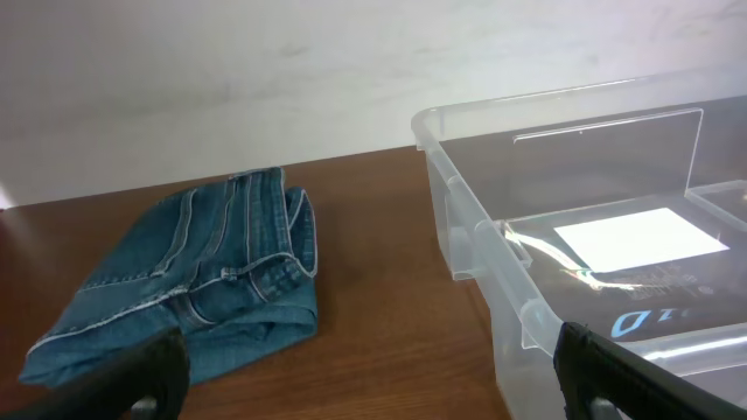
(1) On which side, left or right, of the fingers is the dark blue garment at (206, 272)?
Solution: Left.
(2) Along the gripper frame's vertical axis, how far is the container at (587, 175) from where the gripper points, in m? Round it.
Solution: Down 0.07 m.
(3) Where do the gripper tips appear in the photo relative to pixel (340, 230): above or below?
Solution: Below.
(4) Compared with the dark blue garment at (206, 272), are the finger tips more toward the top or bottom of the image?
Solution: Bottom.
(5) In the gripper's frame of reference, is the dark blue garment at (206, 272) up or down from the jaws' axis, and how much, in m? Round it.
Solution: Down 0.11 m.
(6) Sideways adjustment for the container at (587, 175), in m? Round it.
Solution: Right 0.22 m.
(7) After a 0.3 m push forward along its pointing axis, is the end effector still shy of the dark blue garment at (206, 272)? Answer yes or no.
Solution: No.
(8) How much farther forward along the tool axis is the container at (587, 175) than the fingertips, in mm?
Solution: 300 mm.
